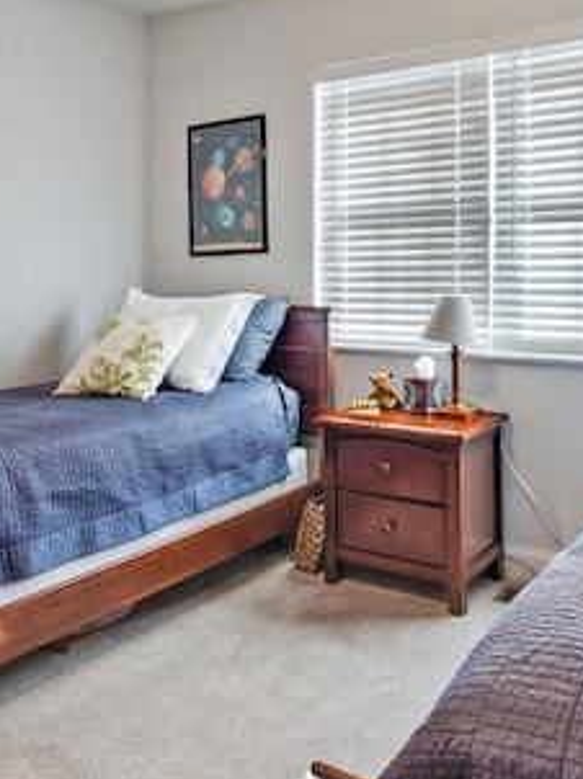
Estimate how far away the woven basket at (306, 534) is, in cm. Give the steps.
Edges: (314, 496), (304, 572)
True span: about 29.0 cm
Span in the image = sqrt((314 - 304)^2 + (572 - 496)^2) = 77 px
Focal length: about 770 px
Depth = focal length * true span / span in the image = 770 * 29.0 / 77 = 290.0 cm
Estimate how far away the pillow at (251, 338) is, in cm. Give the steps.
Edges: (277, 297), (237, 381)
True span: about 38.8 cm
Span in the image = sqrt((277 - 237)^2 + (381 - 297)^2) = 93 px
Depth = focal length * true span / span in the image = 770 * 38.8 / 93 = 321.2 cm
